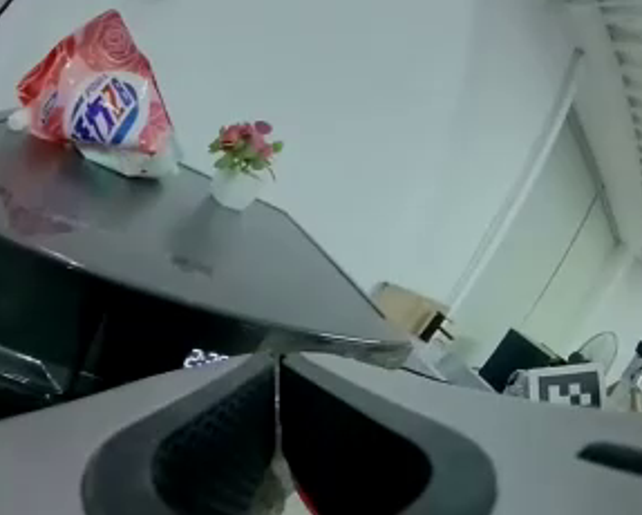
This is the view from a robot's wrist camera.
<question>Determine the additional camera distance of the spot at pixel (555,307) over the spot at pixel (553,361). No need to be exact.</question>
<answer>158 cm</answer>
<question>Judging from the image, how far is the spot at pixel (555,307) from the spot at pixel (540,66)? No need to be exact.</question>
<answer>308 cm</answer>
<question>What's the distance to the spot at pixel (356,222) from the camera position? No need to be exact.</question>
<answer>135 cm</answer>
